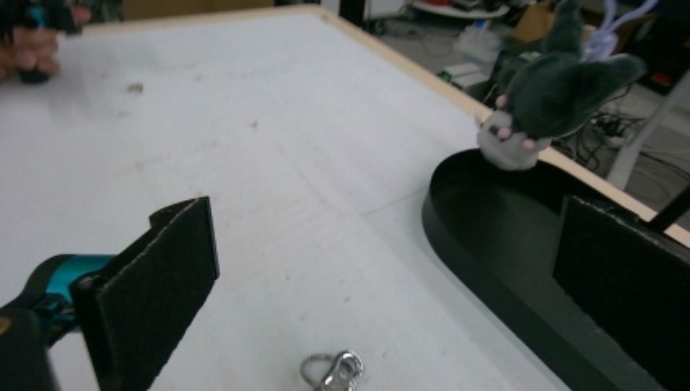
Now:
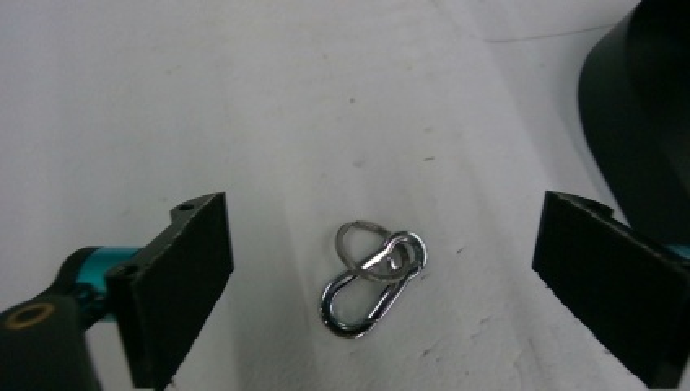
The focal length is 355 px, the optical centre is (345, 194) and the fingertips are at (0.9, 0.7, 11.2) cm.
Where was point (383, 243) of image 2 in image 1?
[332, 364]
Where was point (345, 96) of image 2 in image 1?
[282, 276]
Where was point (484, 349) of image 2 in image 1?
out of view
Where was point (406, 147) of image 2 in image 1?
[329, 296]
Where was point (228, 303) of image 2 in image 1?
out of view
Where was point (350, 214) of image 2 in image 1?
[305, 352]
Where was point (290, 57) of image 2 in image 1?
[240, 261]
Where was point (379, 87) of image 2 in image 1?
[303, 263]
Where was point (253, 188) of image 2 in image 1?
[236, 357]
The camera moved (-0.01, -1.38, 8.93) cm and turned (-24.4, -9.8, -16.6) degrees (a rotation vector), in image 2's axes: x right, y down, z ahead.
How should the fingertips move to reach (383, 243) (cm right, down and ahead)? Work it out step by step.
Match in image 1: (332, 364)
Lens distortion: small
Without the rotation = (332, 364) rotated by (24.4, 9.8, 16.6) degrees = (369, 202)
Parallax in y = 202 - 243 = -41 px
Pixels from centre = 202 - 194 = 8 px
Depth = (focal length * move down - pixels from centre * move ahead) / parallax = (355 * (-1.38) - 8 * 8.93) / (-41) = (-489.9 - 71.44) / (-41) = -561.34 / (-41) = 13.7 cm
Right of the camera = (x - centre x) * depth / focal length = (383 - 345) * 13.7 / 355 = 1.5 cm
Down from the camera = (y - centre y) * depth / focal length = (243 - 194) * 13.7 / 355 = 1.9 cm
Offset = (right, down, depth) - fingertips = (1.5, 1.9, 13.7) - (0.9, 0.7, 11.2) = (0.6, 1.2, 2.5) cm
Between the fingers? no
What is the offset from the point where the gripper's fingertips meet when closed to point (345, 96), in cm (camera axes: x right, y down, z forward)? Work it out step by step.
Match in image 1: (282, 276)
Lens distortion: small, but the shift is too small to rely on once the turn is undone
Depth by eye ~ 16.4 cm
Right of the camera = (x - centre x) * depth / focal length = (345 - 345) * 16.4 / 355 = 0.0 cm
Down from the camera = (y - centre y) * depth / focal length = (96 - 194) * 16.4 / 355 = -4.5 cm
Offset = (right, down, depth) - fingertips = (0.0, -4.5, 16.4) - (0.9, 0.7, 11.2) = (-0.9, -5.2, 5.2) cm
Between the fingers? no
